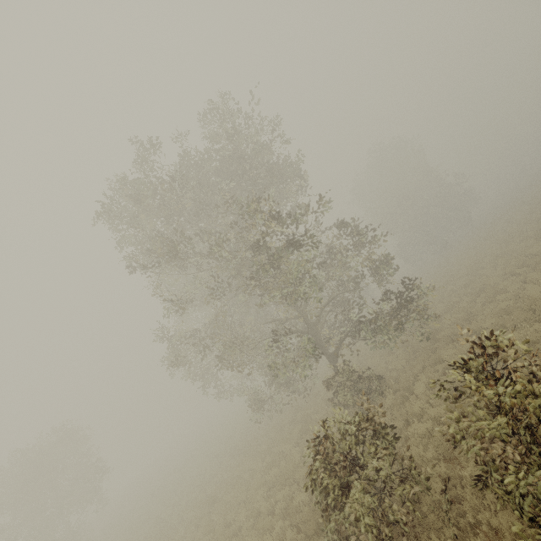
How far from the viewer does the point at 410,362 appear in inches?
521

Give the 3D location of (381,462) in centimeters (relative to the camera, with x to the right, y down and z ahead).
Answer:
(230, 398, 560)

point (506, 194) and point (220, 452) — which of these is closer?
point (220, 452)

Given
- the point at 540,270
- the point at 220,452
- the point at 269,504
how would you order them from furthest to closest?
1. the point at 220,452
2. the point at 540,270
3. the point at 269,504

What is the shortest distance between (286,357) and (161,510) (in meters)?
18.3

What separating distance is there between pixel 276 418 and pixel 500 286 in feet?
55.8

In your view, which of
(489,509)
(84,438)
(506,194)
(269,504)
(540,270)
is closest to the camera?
(489,509)

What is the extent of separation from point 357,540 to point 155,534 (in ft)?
53.1

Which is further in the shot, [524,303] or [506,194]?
[506,194]

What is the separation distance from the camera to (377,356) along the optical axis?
16.9 meters

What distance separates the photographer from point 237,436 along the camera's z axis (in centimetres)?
2459

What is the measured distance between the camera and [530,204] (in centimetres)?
2562

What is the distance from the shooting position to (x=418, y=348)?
14680mm

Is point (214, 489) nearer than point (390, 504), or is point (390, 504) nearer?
point (390, 504)

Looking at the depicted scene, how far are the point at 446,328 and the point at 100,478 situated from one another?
3249cm

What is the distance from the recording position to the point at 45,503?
22.7 m

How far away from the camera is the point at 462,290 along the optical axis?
17156 mm

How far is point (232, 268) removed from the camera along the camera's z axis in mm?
13195

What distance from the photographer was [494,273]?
16734 millimetres
